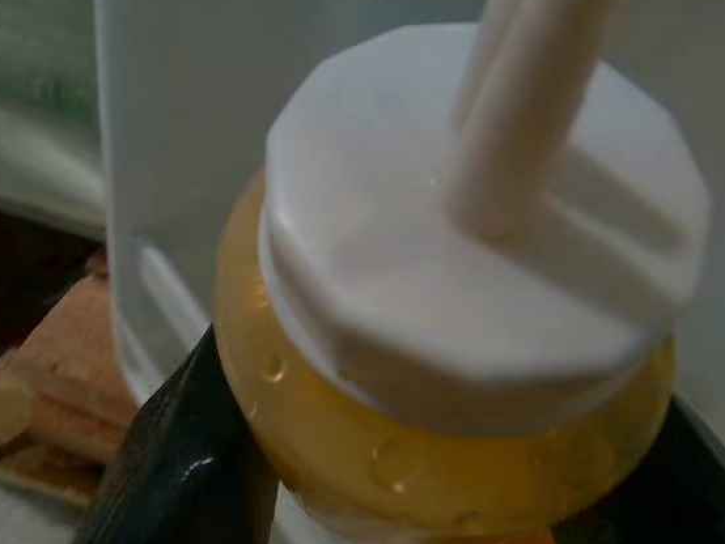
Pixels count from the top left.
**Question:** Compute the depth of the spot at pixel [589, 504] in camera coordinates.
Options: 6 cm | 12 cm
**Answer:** 6 cm

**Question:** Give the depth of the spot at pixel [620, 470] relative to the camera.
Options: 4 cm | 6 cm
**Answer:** 6 cm

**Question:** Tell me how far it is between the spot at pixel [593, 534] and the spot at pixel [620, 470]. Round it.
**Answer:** 1 cm.

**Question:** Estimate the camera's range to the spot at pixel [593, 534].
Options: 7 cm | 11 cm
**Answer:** 7 cm

